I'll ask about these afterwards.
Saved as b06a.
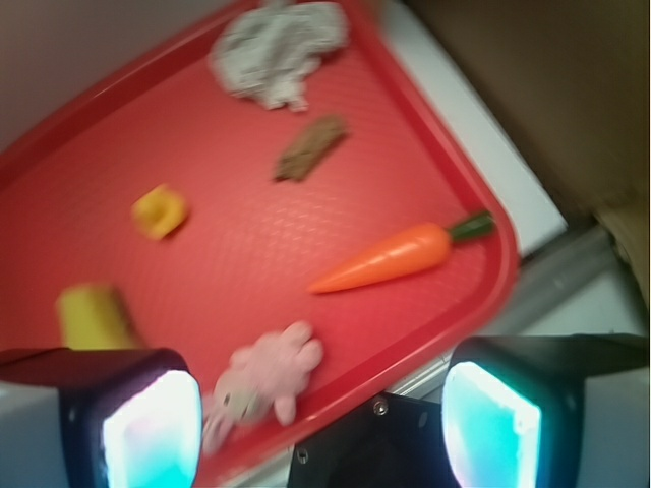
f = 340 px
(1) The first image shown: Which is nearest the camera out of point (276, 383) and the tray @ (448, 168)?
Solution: point (276, 383)
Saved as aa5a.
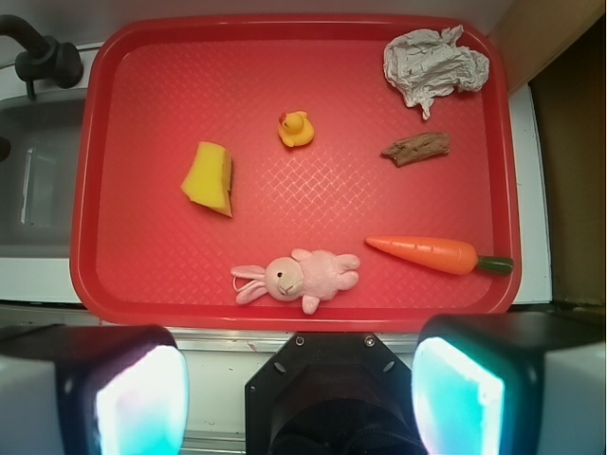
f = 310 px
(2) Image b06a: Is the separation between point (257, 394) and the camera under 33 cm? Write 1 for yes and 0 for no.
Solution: 1
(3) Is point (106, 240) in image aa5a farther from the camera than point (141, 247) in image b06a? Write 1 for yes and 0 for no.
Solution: 1
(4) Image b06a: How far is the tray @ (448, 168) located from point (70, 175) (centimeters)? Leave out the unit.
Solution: 28.8
